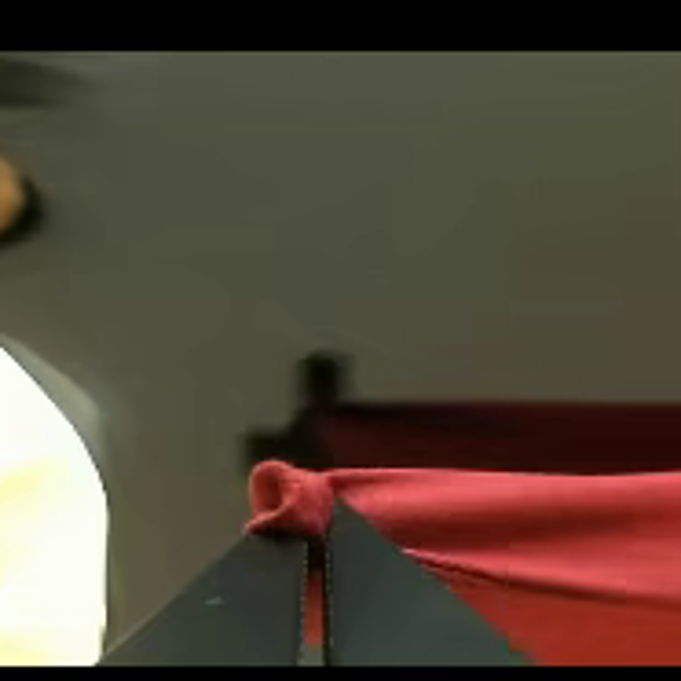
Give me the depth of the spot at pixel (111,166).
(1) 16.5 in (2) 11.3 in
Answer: (1) 16.5 in
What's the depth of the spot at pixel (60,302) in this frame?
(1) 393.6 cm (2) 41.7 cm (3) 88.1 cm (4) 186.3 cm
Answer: (2) 41.7 cm
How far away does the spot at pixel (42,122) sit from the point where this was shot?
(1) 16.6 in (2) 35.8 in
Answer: (1) 16.6 in
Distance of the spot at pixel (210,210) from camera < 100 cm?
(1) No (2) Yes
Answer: (2) Yes
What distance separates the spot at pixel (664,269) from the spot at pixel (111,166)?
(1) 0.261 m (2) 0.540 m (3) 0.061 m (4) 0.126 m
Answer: (1) 0.261 m
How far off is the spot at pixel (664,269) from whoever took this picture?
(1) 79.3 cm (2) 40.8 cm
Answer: (2) 40.8 cm
